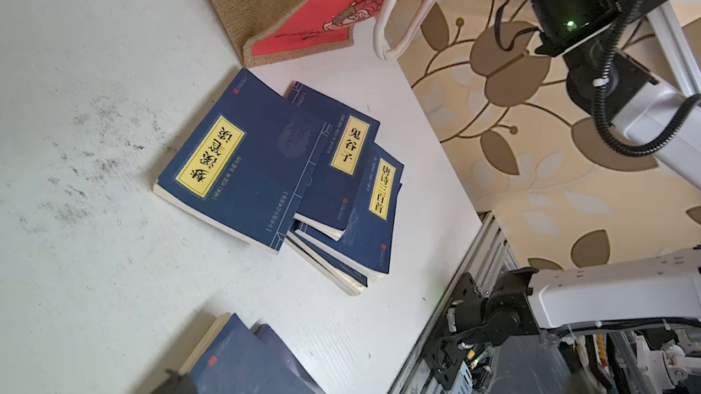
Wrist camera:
Q1. Holding the gripper still, which way must the book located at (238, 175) be shifted, left or right as the camera sees it, to end up at the gripper?
A1. right

Q2. If the book slid straight away from the gripper, which way would it move across this image, right or left?
A2. left

